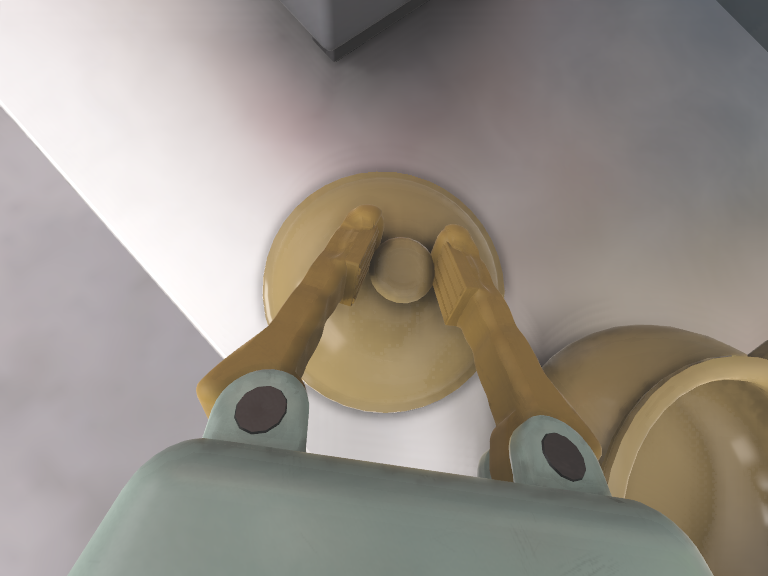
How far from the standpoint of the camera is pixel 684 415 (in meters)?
0.18

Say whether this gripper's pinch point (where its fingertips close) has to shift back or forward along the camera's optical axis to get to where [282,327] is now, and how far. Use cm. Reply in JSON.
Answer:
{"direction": "back", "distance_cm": 6.1}

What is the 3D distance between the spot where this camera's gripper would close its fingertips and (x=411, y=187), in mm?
51

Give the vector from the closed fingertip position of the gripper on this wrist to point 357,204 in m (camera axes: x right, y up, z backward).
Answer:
(-0.025, 0.024, -0.020)

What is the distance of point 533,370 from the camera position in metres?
0.08

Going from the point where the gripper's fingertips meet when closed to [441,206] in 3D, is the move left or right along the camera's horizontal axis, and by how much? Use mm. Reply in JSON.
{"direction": "right", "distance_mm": 23}

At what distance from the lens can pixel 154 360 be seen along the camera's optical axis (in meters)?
0.95

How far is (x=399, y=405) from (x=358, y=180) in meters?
0.14

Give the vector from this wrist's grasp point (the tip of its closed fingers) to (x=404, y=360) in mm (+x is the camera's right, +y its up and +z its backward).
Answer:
(0, -58, -9)

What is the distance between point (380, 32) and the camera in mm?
206

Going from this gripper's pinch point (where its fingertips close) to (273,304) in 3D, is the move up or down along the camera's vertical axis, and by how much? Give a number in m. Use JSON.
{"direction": "down", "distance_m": 0.030}

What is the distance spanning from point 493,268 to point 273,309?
0.13m

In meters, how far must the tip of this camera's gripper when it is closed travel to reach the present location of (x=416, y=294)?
0.03

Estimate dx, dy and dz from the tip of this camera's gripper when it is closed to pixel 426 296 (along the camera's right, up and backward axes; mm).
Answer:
(11, -26, -9)

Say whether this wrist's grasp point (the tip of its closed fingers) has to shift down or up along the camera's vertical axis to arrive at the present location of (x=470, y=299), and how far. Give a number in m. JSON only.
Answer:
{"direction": "down", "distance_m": 0.026}

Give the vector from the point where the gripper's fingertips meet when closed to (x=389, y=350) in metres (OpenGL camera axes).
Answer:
(-0.008, -0.053, -0.007)

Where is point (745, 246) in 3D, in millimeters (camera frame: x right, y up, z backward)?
(281, 32, -218)

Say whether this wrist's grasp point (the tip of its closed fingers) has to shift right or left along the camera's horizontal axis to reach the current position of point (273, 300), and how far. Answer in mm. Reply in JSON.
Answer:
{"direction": "left", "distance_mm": 72}

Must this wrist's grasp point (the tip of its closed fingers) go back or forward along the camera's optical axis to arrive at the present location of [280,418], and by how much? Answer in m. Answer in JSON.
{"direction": "back", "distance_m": 0.080}
